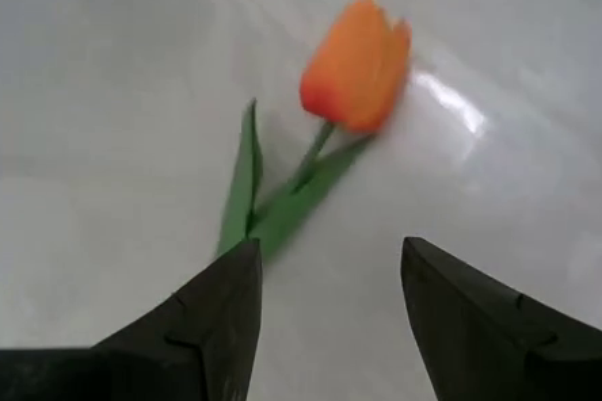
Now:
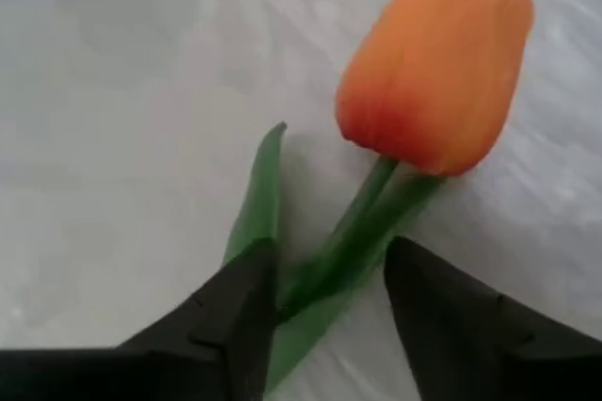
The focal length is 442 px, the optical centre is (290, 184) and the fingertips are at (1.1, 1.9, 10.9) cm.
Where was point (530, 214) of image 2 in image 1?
[421, 157]
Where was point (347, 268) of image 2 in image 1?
[306, 181]
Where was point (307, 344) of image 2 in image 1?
[279, 237]
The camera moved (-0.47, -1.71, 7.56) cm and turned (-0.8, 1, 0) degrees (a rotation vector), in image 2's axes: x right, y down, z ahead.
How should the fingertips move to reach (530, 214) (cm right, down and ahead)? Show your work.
In image 1: (421, 157)
Lens distortion: small
Corrected for the turn = (421, 157) rotated by (0.8, -1, 0) degrees = (413, 151)
Shift in x = 413 - 530 = -117 px
Pixels from centre = 413 - 290 = 123 px
Depth = (focal length · move right - pixels from centre · move ahead) / shift = (442 · (-0.47) - 123 · 7.56) / (-117) = (-207.74 - 929.88) / (-117) = -1137.62 / (-117) = 9.7 cm
Right of the camera = (x - centre x) · depth / focal length = (530 - 290) · 9.7 / 442 = 5.3 cm
Down from the camera = (y - centre y) · depth / focal length = (214 - 184) · 9.7 / 442 = 0.7 cm
Offset = (right, down, depth) - fingertips = (5.3, 0.7, 9.7) - (1.1, 1.9, 10.9) = (4.2, -1.2, -1.2) cm
If I closed now, would that point be between the fingertips? maybe
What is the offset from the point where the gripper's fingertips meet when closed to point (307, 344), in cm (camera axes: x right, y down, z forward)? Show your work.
In image 1: (279, 237)
Lens distortion: small
Corrected for the turn = (279, 237) rotated by (0.8, -1, 0) degrees = (271, 231)
Shift in y = 231 - 344 = -113 px
Pixels from centre = 231 - 184 = 47 px
Depth = (focal length · move down - pixels from centre · move ahead) / shift = (442 · (-1.71) - 47 · 7.56) / (-113) = (-755.82 - 355.32) / (-113) = -1111.14 / (-113) = 9.8 cm
Right of the camera = (x - centre x) · depth / focal length = (307 - 290) · 9.8 / 442 = 0.4 cm
Down from the camera = (y - centre y) · depth / focal length = (344 - 184) · 9.8 / 442 = 3.5 cm
Offset = (right, down, depth) - fingertips = (0.4, 3.5, 9.8) - (1.1, 1.9, 10.9) = (-0.7, 1.6, -1.1) cm
If I closed now, would that point be between the fingertips? maybe
